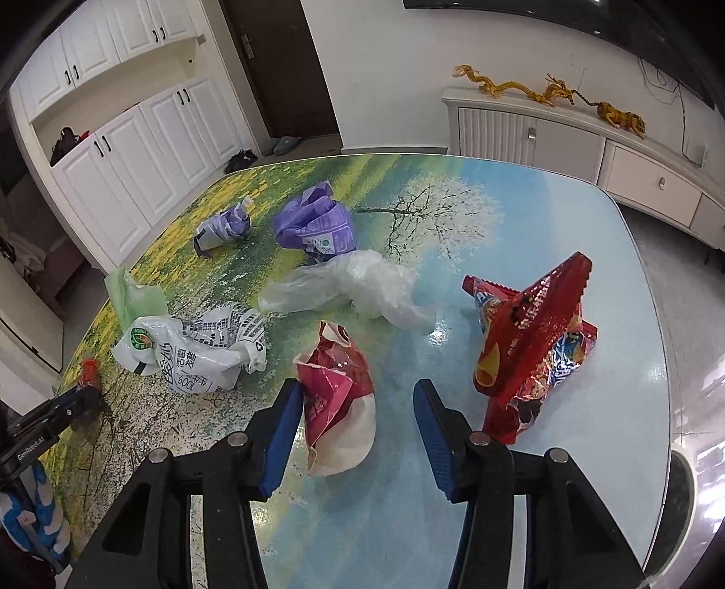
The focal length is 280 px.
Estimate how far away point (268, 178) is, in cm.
34.1
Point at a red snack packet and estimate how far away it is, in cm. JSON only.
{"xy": [335, 379], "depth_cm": 10.9}
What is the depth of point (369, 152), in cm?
132.0
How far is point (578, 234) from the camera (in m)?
0.166
